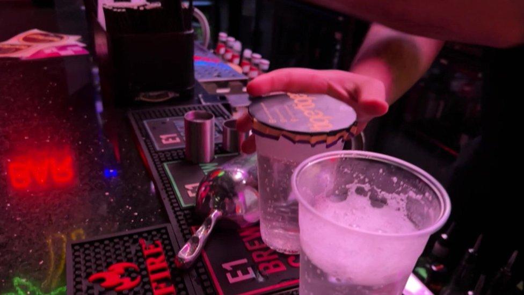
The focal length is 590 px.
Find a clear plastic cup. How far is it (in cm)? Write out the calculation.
Position in the image: (363, 221)
Edges: (300, 275), (423, 171)
Size in pixels = sqrt((423 - 300)^2 + (275 - 171)^2) = 161 px
Real size ≈ 9.8 cm
Depth = focal length * real size / size in pixels = 590 * 9.8 / 161 = 35.9 cm
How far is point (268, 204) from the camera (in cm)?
45.1
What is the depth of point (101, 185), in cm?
54.1
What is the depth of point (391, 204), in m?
0.37
